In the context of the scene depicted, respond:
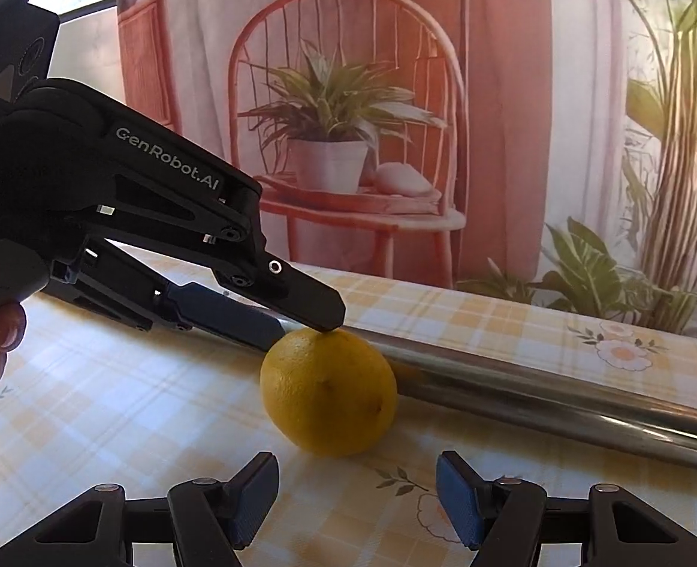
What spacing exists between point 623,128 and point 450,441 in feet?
1.519

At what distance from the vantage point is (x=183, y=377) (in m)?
0.249

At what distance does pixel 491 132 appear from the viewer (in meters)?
0.544

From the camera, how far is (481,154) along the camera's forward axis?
56.5 cm

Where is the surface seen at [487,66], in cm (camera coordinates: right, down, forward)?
(17.1, -28.1, 50.5)

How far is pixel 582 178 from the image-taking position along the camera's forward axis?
500mm

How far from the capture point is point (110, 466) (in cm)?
18.5

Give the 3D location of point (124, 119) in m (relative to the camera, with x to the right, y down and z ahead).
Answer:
(-0.061, -0.047, 0.107)

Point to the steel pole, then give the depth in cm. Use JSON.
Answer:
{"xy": [618, 422], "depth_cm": 16.5}

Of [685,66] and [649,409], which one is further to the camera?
[685,66]

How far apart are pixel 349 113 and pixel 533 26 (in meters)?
0.291

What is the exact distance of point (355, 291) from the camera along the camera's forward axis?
1.121ft

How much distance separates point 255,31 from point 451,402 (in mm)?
670

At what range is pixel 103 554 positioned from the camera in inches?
2.17

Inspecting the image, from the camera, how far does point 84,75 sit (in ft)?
3.201

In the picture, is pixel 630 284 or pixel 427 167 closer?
pixel 630 284

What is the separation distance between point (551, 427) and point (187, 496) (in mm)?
162

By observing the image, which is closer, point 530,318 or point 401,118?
point 530,318
